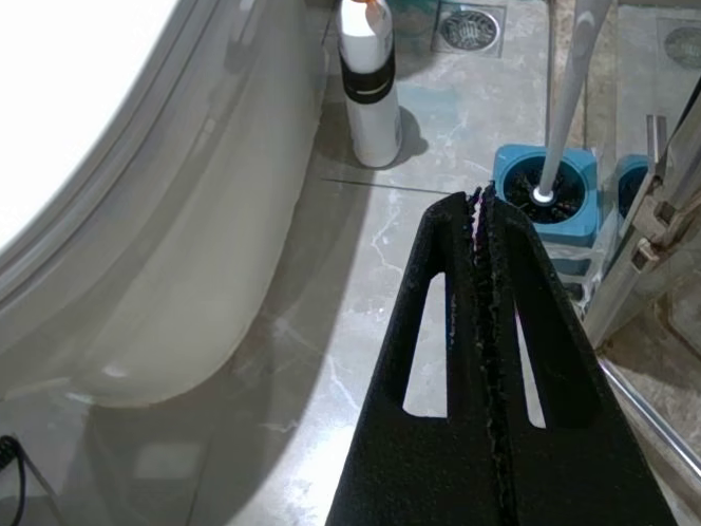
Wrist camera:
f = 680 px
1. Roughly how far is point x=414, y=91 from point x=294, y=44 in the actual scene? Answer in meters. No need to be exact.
0.19 meters.
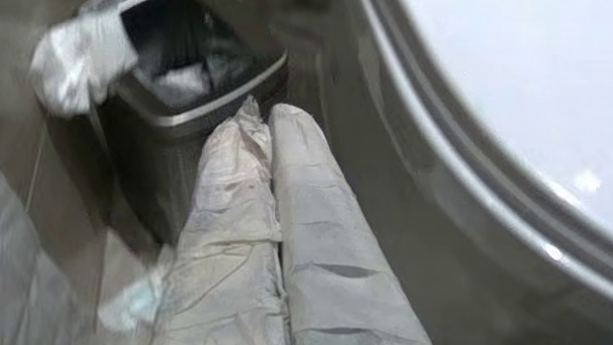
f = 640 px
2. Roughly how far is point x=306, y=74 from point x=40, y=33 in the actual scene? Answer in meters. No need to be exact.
0.52 meters.
